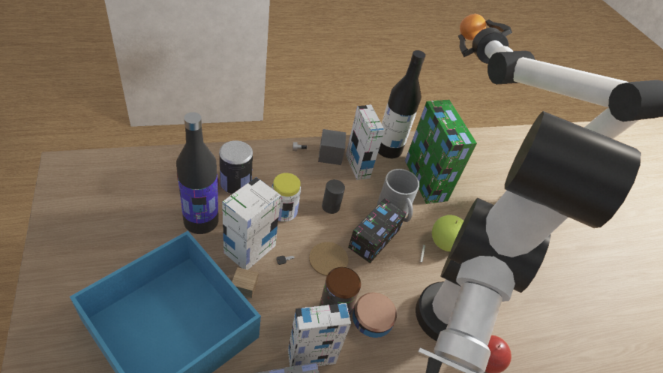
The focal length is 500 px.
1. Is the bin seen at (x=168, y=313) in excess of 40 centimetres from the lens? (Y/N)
Y.
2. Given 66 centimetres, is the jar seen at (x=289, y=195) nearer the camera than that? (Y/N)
N.
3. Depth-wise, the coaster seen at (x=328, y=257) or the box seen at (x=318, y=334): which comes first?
The box.
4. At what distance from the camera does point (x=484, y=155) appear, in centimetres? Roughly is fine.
Around 139 centimetres.
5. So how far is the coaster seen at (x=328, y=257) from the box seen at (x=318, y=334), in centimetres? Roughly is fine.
Around 28 centimetres.
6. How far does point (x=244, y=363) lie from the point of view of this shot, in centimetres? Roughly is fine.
Around 91 centimetres.
